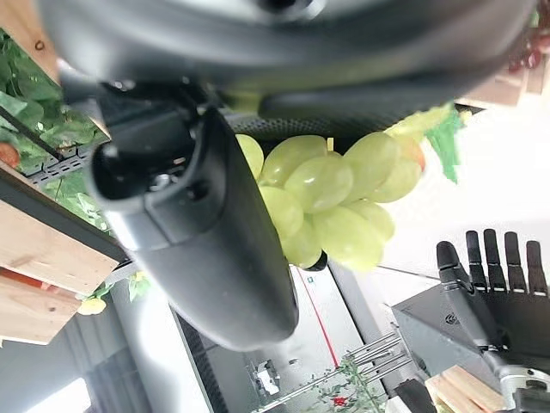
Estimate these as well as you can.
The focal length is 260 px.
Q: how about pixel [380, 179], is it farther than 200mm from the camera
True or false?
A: False
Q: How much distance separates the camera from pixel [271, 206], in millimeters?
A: 95
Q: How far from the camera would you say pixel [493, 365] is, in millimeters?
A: 283
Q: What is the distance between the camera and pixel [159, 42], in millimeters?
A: 41
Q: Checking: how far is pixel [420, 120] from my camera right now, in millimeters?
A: 174
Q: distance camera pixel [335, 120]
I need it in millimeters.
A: 88
